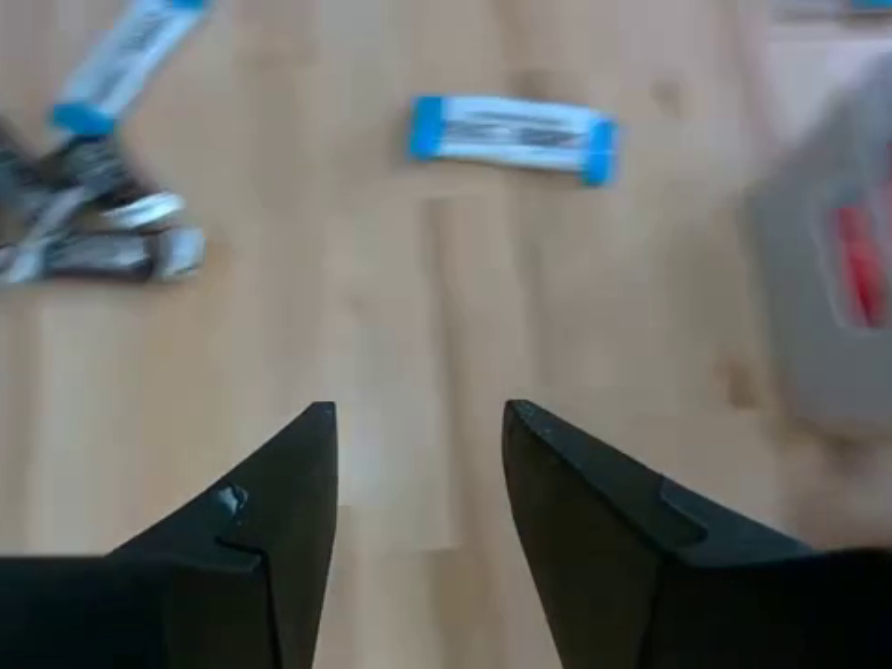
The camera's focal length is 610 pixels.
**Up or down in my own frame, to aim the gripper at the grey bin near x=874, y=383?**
down

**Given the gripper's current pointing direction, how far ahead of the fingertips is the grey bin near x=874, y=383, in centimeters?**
around 8.8 centimeters

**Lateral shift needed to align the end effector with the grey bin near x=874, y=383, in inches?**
right 6.2 inches

